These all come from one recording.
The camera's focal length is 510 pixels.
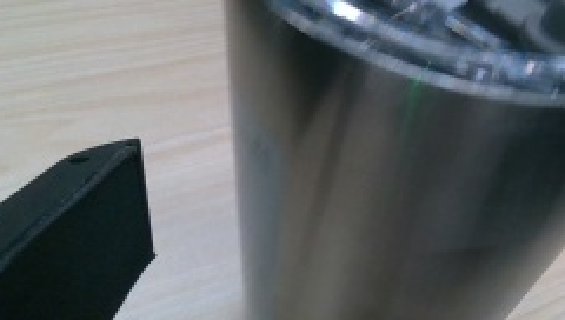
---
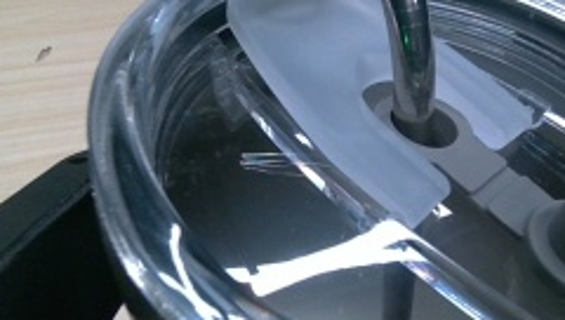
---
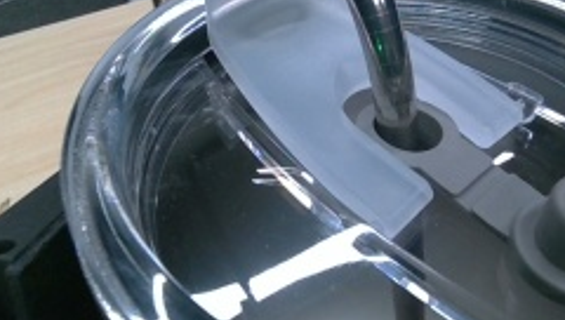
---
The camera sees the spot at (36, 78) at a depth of 442mm.
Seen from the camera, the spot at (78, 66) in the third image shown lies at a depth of 447mm.
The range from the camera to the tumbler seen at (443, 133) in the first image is 76mm.
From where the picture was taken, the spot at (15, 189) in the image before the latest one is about 263mm away.
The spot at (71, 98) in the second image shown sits 310mm from the camera.
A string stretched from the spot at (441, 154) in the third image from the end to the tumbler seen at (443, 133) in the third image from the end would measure 5mm.
